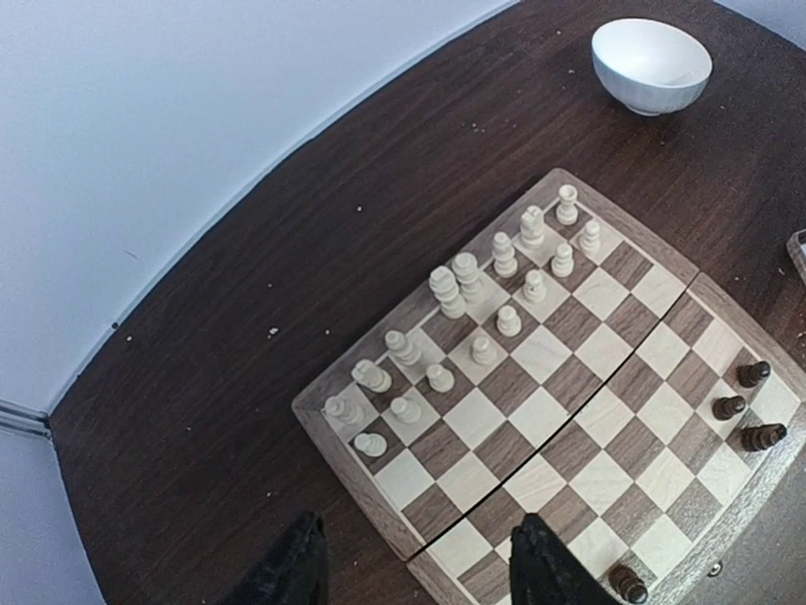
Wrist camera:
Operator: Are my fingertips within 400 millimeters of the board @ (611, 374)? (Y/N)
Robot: Y
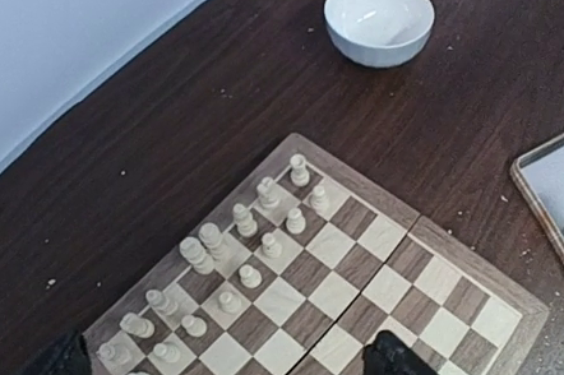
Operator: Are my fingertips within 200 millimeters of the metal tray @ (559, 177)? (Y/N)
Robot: N
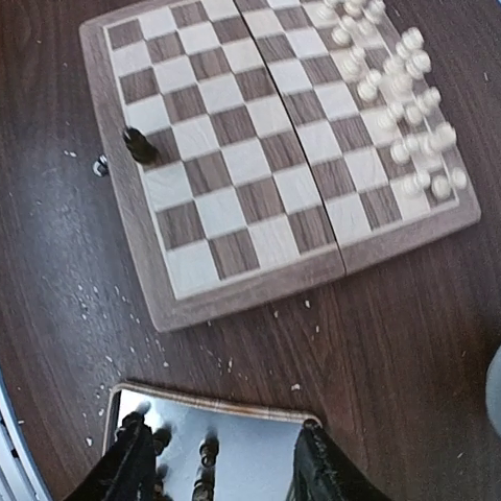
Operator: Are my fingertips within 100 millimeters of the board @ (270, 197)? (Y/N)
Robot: N
